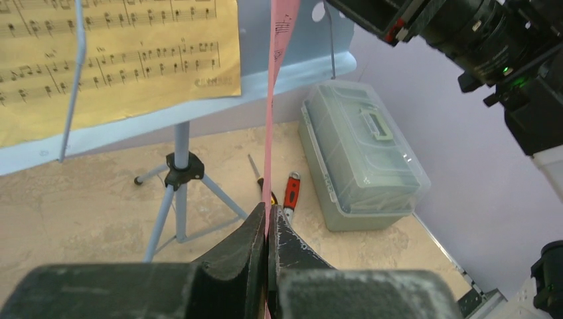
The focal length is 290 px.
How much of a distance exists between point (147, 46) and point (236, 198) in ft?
1.81

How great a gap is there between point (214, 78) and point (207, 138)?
1.994ft

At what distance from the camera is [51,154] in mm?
206

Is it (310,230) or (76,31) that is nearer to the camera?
(76,31)

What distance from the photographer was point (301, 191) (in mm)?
810

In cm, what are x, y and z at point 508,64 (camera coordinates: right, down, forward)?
(20.1, -8.6, 25.5)

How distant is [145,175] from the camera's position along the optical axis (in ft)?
2.31

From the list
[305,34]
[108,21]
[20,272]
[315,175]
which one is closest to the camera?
[108,21]

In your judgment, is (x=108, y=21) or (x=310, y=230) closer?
(x=108, y=21)

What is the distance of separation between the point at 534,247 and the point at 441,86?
44.4 cm

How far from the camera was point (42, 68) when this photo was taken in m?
0.19

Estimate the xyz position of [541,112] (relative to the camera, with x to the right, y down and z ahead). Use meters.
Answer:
(0.220, -0.041, 0.244)

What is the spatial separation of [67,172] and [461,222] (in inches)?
40.19

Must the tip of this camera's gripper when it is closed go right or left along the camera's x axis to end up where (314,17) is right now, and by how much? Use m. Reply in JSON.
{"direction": "right", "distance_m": 0.039}

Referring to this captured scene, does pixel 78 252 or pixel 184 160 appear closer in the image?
pixel 184 160

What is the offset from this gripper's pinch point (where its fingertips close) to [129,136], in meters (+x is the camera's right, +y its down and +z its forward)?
(-0.120, -0.044, 0.084)

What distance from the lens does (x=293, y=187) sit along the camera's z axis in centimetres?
79.7

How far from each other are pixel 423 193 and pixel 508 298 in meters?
0.38

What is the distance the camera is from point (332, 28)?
335 mm

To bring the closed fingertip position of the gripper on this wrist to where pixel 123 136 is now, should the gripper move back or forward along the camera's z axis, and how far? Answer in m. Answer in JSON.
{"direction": "forward", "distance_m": 0.082}

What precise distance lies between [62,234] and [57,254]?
4.2cm

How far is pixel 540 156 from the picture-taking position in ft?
0.89

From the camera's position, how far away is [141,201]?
0.66 metres

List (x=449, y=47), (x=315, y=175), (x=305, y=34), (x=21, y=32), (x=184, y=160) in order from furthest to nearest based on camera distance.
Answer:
(x=315, y=175)
(x=184, y=160)
(x=305, y=34)
(x=449, y=47)
(x=21, y=32)

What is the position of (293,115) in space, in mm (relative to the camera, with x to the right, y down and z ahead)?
(30, -155, 983)

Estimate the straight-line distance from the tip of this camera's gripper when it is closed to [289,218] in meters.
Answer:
0.60

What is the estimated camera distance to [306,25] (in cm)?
30.8
